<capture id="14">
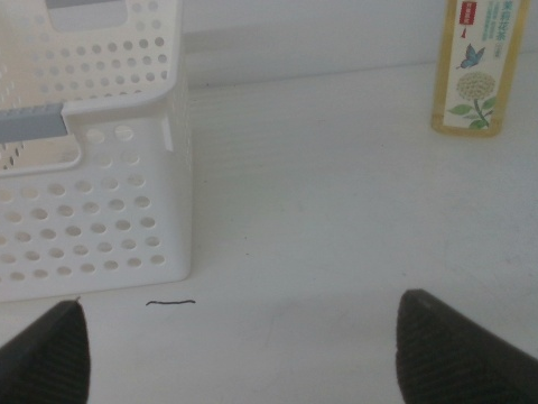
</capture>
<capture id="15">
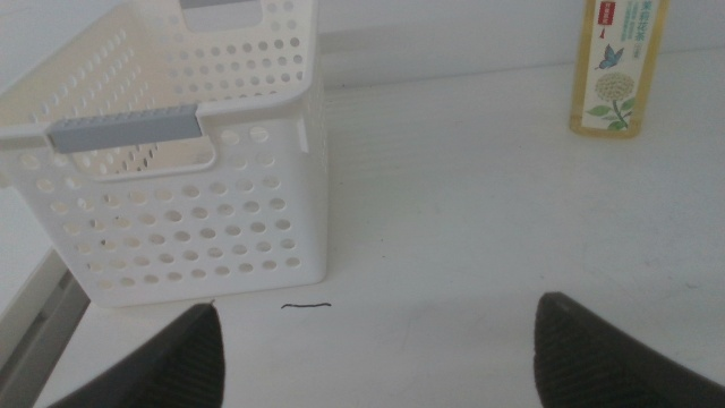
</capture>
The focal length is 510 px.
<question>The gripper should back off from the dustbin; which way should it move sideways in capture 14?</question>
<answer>right</answer>
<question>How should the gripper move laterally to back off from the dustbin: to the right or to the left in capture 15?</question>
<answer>right</answer>
